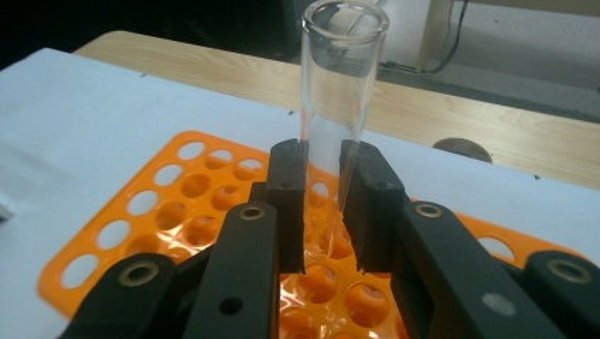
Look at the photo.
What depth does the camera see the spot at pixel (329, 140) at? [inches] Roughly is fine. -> roughly 3 in
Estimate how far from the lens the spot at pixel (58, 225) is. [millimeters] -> roughly 233 mm
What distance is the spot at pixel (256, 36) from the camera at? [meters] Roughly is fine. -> roughly 1.37 m
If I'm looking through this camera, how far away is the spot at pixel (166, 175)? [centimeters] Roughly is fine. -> roughly 19 cm
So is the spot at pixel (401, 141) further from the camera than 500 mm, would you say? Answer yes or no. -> no
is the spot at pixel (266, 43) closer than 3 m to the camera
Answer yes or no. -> yes
